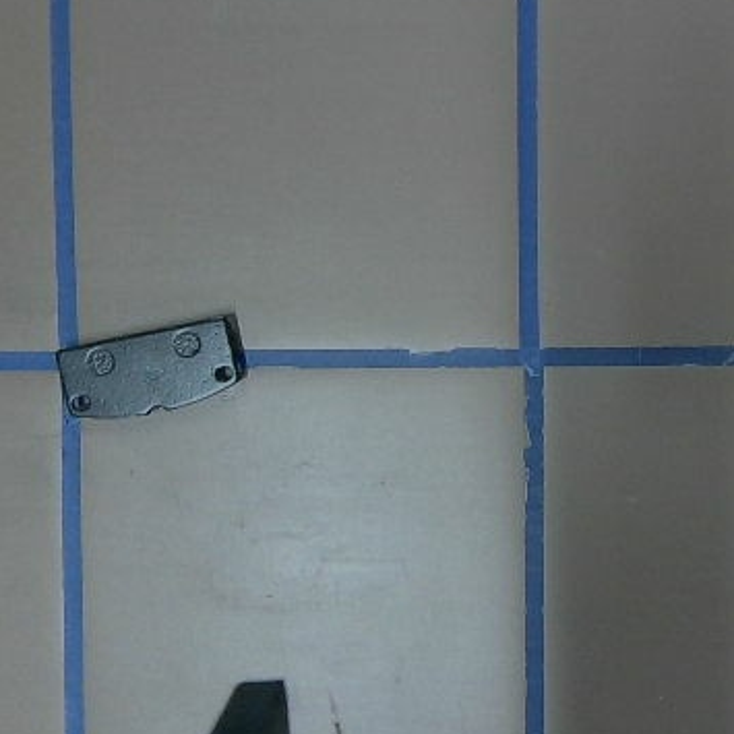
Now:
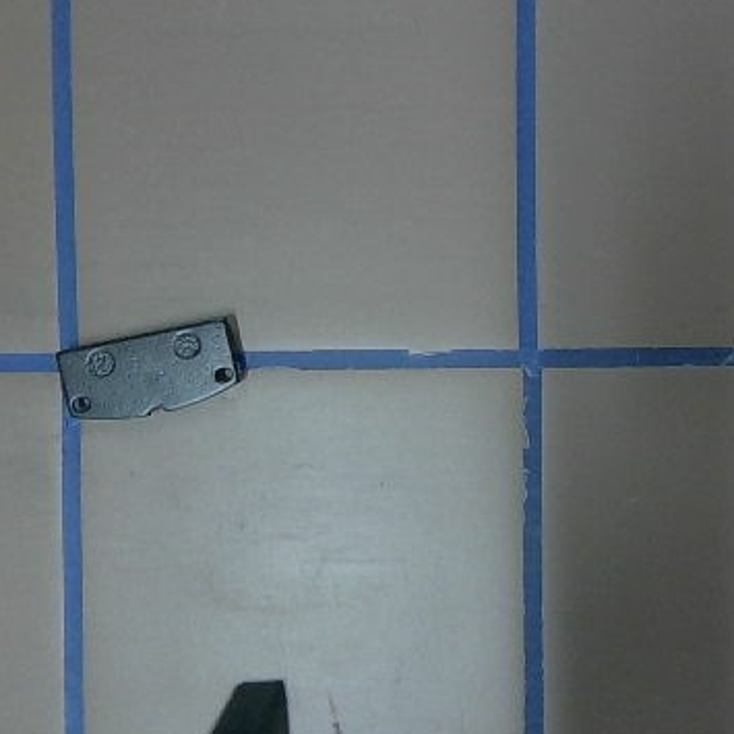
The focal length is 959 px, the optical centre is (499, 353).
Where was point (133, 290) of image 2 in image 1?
[133, 288]
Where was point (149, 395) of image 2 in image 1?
[149, 394]
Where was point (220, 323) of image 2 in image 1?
[220, 322]
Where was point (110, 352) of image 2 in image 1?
[110, 351]
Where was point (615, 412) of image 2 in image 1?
[616, 411]
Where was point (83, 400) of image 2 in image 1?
[83, 398]
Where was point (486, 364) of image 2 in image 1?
[488, 363]
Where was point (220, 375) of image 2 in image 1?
[220, 374]
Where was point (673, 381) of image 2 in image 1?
[674, 380]
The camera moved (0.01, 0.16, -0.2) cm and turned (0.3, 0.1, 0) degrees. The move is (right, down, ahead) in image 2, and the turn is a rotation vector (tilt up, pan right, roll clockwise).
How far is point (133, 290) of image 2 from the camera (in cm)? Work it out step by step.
Match in image 1: (133, 288)
Lens distortion: small
Corrected for the turn = (133, 288) rotated by (-0.3, -0.1, 0) degrees = (131, 293)
Disparity in y = 293 − 290 = 3 px, too small to triangulate
Estimated depth ≈ 49.8 cm
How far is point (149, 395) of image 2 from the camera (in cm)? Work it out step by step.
Match in image 1: (149, 394)
Lens distortion: small
Corrected for the turn = (149, 394) rotated by (-0.3, -0.1, 0) degrees = (147, 399)
Disparity in y = 399 − 395 = 4 px, too small to triangulate
Estimated depth ≈ 48.9 cm
